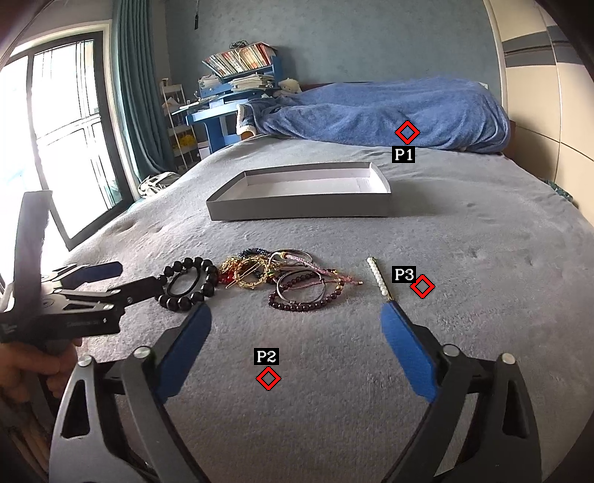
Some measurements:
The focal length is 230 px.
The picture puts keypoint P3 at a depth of 20 cm.
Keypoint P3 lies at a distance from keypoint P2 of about 16 cm.
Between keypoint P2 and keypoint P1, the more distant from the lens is keypoint P1.
